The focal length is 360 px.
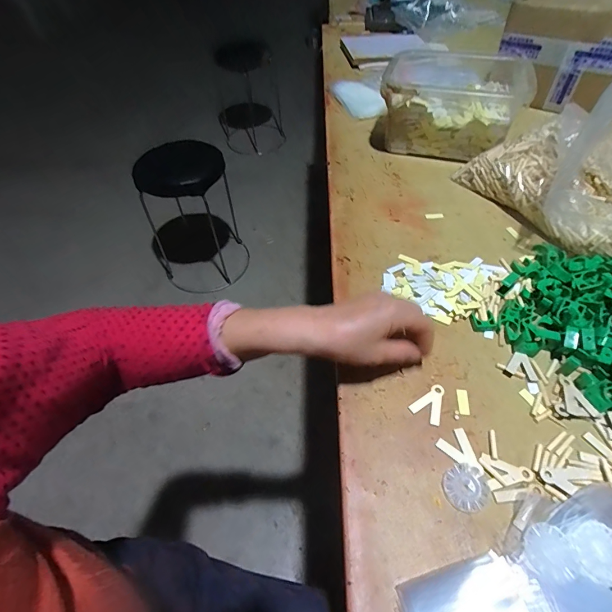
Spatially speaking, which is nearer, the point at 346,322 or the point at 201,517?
the point at 346,322

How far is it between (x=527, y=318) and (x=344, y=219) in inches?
11.20

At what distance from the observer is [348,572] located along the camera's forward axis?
0.953 feet

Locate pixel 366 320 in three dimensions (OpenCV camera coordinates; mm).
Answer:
(57, 13, 341)

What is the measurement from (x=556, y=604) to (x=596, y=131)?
0.488 m

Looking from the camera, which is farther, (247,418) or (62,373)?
(247,418)

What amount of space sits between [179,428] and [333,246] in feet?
2.622

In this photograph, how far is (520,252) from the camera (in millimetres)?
514

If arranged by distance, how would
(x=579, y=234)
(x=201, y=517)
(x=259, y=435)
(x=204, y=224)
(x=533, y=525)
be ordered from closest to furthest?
1. (x=533, y=525)
2. (x=579, y=234)
3. (x=201, y=517)
4. (x=259, y=435)
5. (x=204, y=224)

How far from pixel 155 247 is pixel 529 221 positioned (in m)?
1.441

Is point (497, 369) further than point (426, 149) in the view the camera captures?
No

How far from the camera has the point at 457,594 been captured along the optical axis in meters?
0.275

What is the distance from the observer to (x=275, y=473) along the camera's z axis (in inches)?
39.88

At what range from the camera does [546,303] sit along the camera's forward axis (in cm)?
43.6

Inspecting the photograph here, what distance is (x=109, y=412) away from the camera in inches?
39.57

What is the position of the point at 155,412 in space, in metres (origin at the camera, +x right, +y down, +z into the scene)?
(-0.436, 0.308, 1.048)

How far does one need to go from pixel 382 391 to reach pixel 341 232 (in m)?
0.256

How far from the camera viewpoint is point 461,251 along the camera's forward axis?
51.7cm

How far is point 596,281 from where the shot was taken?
1.409 feet

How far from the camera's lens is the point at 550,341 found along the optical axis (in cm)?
40.7

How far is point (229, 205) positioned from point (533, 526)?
137.0cm

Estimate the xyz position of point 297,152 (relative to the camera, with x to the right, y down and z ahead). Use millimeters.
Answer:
(-43, -804, 1898)

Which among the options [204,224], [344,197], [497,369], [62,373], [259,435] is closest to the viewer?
[62,373]
